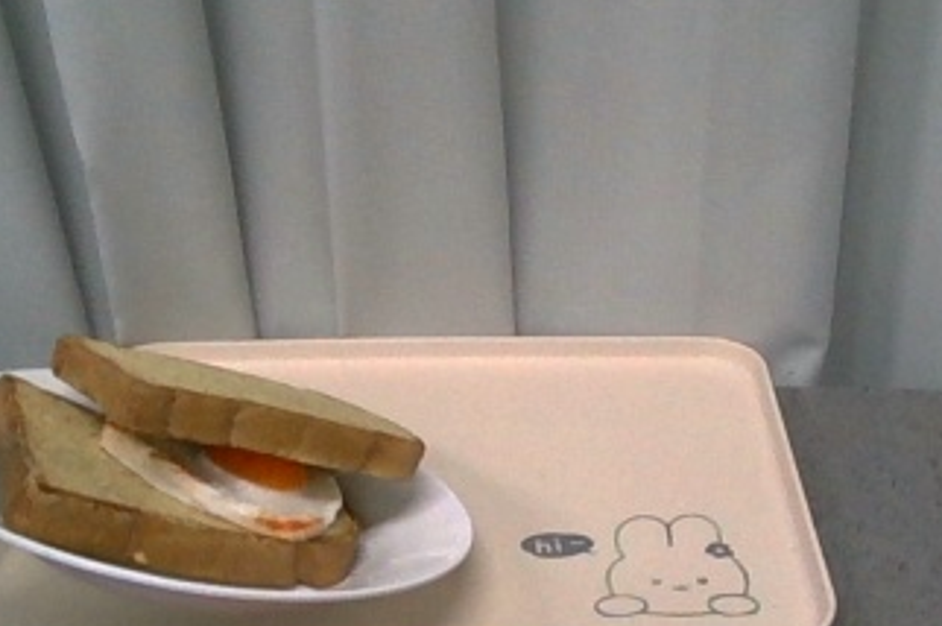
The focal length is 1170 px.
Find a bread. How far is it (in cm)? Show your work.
Location: (168, 399)
Edge pixels: (58, 374), (424, 454)
Size in pixels = sqrt((424 - 58)**2 + (454 - 374)**2) = 375 px
Actual size ~ 14.9 cm
Distance = focal length * actual size / size in pixels = 1170 * 14.9 / 375 = 46.5 cm
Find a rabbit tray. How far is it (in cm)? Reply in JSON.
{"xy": [621, 475], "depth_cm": 57.5}
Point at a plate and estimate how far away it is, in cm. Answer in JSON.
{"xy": [413, 539], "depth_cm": 50.1}
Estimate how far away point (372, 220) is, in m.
0.622
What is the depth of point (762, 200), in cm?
61.7
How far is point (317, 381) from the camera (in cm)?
65.5
